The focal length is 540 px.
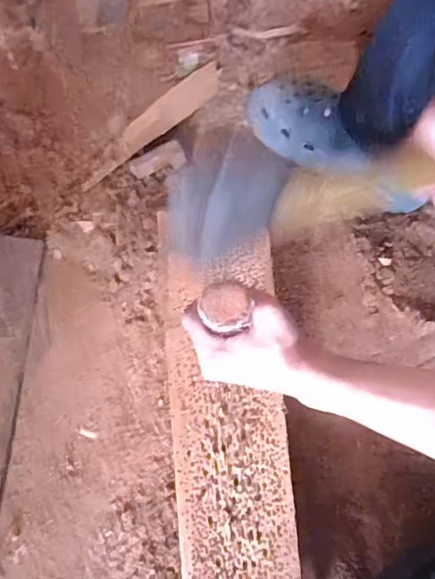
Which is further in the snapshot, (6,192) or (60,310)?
(6,192)

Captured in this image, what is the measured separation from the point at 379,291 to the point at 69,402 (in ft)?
1.307

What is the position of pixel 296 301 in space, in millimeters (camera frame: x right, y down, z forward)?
(98, 17, 659)

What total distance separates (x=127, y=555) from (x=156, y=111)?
0.571 meters

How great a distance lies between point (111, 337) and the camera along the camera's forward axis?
665 millimetres

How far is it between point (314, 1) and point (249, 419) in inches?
23.71

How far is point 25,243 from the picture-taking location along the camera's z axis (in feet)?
2.276

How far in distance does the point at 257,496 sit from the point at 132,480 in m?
0.165

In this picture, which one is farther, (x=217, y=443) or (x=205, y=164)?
(x=205, y=164)

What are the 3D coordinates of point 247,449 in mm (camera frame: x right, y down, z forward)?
(31, 169, 548)

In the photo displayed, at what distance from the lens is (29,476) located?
24.00 inches

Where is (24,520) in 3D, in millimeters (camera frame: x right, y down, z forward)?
(-216, 261, 594)

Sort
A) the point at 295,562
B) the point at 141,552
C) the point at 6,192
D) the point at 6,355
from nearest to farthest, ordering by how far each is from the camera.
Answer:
the point at 295,562, the point at 141,552, the point at 6,355, the point at 6,192

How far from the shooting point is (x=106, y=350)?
2.168 feet

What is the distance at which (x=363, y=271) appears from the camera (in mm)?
663

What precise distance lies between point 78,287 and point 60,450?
0.198 metres

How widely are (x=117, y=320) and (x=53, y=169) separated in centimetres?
22.6

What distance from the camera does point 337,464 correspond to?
59.9 centimetres

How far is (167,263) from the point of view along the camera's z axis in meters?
0.618

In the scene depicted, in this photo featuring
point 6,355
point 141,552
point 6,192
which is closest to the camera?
point 141,552

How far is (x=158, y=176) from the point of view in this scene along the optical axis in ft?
2.412

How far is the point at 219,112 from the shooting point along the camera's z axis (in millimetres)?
756
